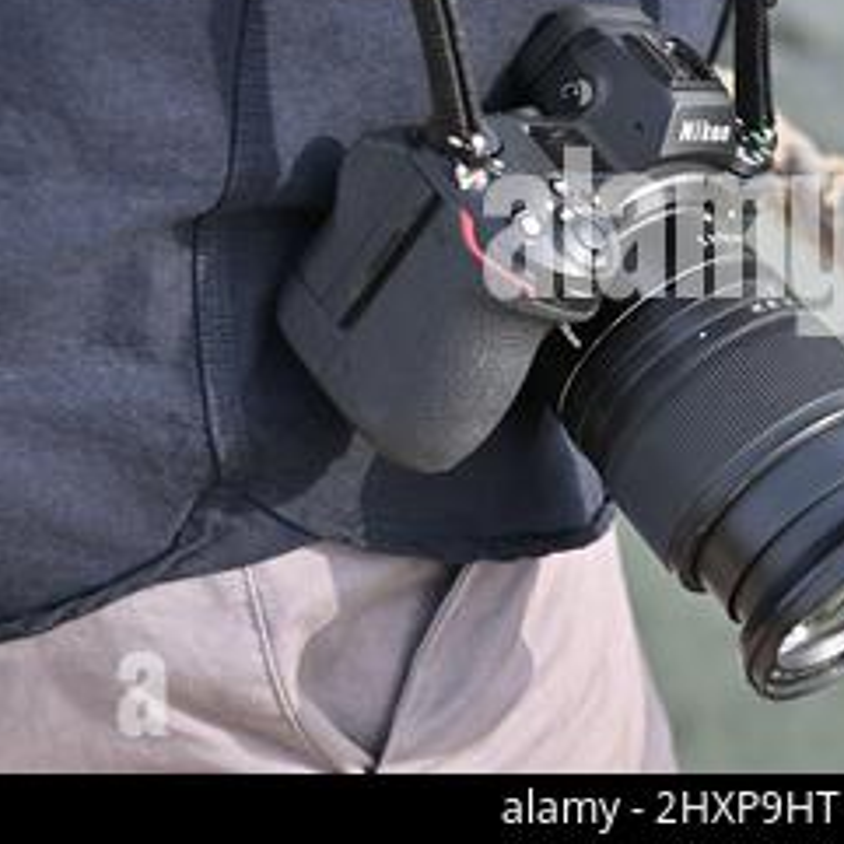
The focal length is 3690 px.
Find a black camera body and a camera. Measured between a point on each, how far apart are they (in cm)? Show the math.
Black camera body: at (450, 232), depth ≈ 96.1 cm
Camera: at (632, 344), depth ≈ 99.8 cm
Gap in the image plane ≈ 5.6 cm
Depth gap = 99.8 - 96.1 = 3.7 cm
Total distance = √(gap in the image plane² + depth gap²) = √(5.6² + 3.7²) = 6.7 cm
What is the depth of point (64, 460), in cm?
97.3
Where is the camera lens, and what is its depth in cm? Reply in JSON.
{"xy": [768, 474], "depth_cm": 98.0}
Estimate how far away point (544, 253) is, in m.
0.95
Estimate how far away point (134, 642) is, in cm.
100.4
